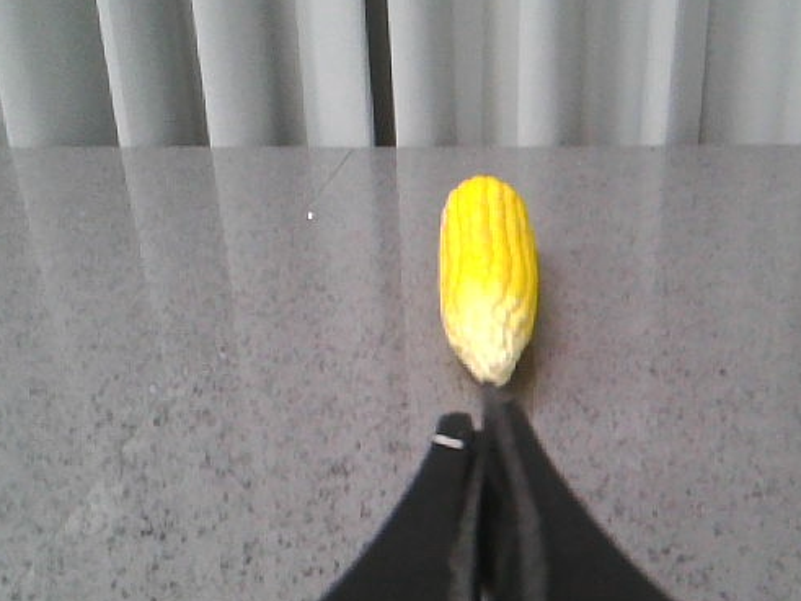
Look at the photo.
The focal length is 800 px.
fingertips to the corn at x=488, y=276 along approach axis (centimetres): 21.6
